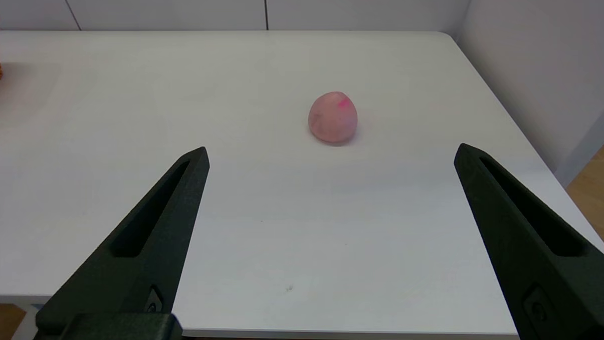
camera depth of pixel <268, 230> (centimetres): 29.7
pixel <71, 60> camera range (centimetres): 57.1
pixel <117, 204> or the peach near <333, 118> in front: pixel <117, 204>
camera depth of pixel <381, 155> (centimetres): 37.4
distant one of pixel <194, 139>, pixel <312, 43>: pixel <312, 43>
lens-to-pixel <408, 225> distance (centimetres): 30.0
